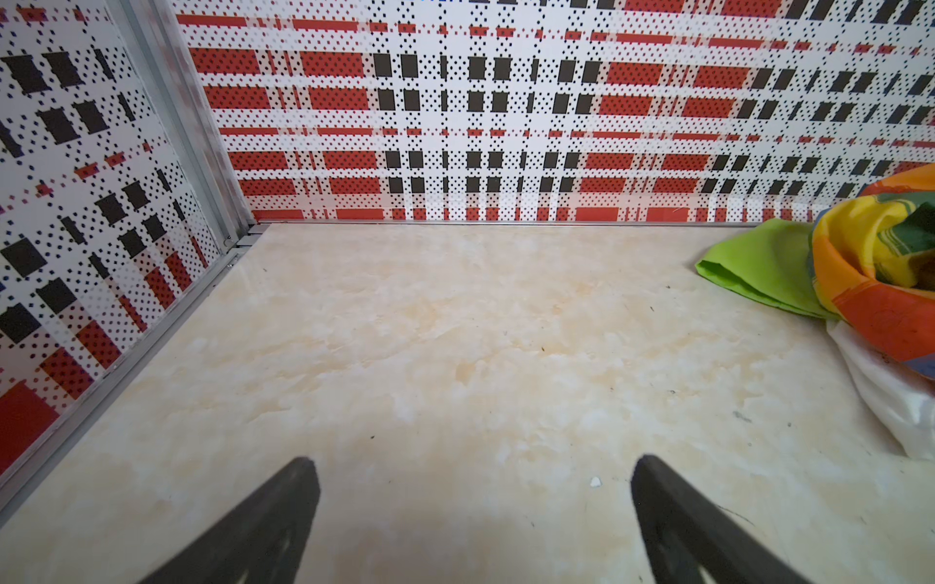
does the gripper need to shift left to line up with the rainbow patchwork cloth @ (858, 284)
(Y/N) N
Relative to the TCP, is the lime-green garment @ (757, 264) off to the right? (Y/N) Y
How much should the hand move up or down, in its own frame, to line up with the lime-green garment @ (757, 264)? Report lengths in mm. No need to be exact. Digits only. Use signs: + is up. -48
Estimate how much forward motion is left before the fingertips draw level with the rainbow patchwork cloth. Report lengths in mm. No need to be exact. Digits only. 170
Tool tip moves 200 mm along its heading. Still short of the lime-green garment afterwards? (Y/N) Y
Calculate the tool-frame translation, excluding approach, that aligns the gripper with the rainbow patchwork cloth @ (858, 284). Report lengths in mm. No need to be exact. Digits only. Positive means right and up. (314, -27)
